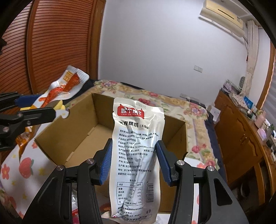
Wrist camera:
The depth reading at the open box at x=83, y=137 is 312 mm.
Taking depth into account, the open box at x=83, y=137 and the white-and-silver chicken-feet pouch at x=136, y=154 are 271 mm apart.
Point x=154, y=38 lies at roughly 1463 mm from the camera.
